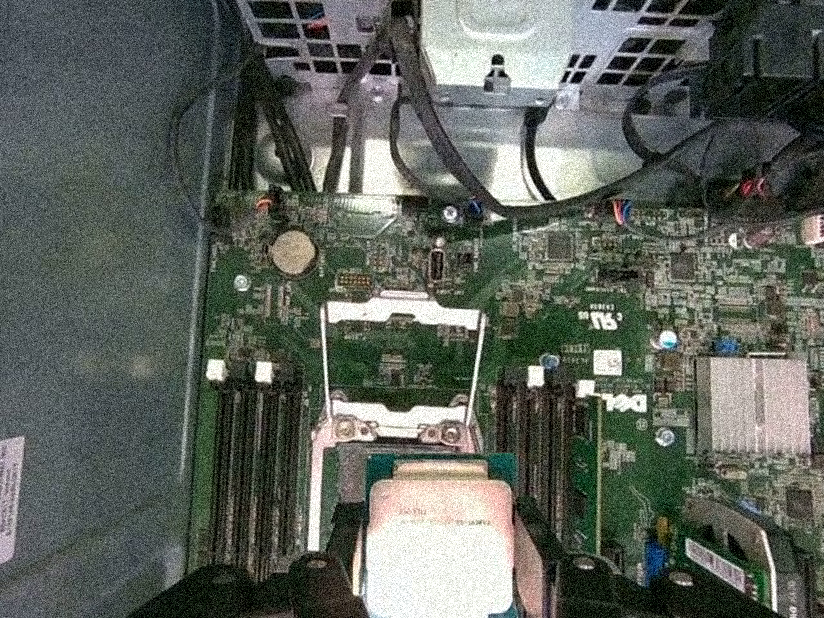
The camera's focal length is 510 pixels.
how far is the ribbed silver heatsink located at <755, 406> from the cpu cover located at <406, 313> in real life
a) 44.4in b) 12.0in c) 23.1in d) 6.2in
d
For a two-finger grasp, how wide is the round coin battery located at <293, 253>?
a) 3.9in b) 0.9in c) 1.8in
b
